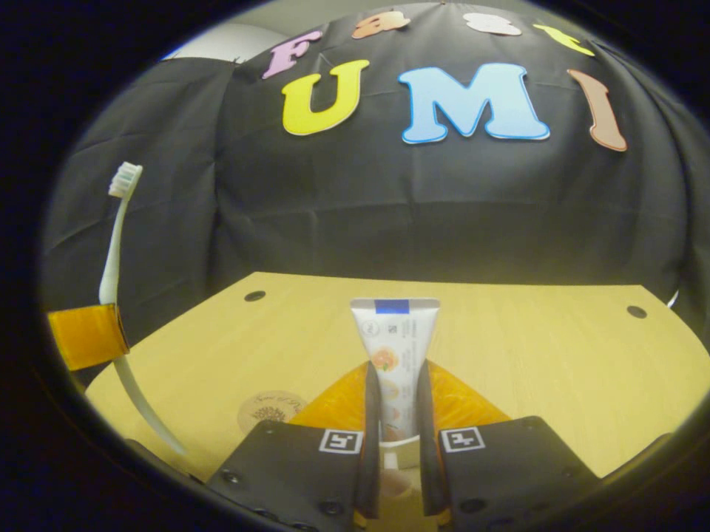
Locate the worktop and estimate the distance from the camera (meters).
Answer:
(550,369), 0.201 meters

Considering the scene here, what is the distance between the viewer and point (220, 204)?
2.830 feet

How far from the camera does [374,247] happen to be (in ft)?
2.070

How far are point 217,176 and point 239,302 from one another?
27.44 inches

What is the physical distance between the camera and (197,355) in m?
0.322

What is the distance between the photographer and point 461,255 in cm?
53.2

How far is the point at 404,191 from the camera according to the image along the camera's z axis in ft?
1.803

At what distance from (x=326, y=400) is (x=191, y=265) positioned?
3.387 feet

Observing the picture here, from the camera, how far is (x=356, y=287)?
1.808 ft

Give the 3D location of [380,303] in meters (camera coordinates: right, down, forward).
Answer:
(0.014, 0.022, 0.129)

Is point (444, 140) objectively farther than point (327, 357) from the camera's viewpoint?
Yes

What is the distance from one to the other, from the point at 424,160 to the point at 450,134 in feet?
0.323

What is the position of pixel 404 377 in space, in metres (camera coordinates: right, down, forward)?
(0.026, 0.069, 0.120)

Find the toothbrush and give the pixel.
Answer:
[112, 259]

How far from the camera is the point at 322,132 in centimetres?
59.6

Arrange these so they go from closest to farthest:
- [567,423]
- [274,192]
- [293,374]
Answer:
1. [567,423]
2. [293,374]
3. [274,192]

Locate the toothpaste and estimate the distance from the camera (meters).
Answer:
[393, 355], 0.122 meters

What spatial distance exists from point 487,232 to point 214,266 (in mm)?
964

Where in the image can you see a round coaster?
(271, 408)

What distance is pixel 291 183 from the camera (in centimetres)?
69.4

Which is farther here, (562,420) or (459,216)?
(459,216)
